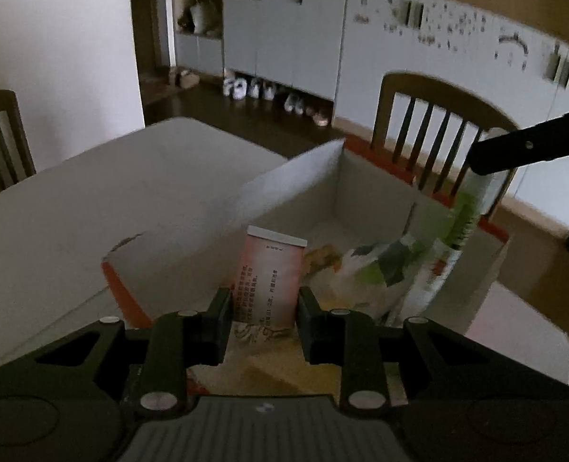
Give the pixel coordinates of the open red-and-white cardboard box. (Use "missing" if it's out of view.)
190,249
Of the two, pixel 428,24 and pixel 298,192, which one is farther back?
Pixel 428,24
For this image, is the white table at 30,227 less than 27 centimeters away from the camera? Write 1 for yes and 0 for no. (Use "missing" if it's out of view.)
0
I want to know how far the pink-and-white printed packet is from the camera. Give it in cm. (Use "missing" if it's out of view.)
15.2 centimeters
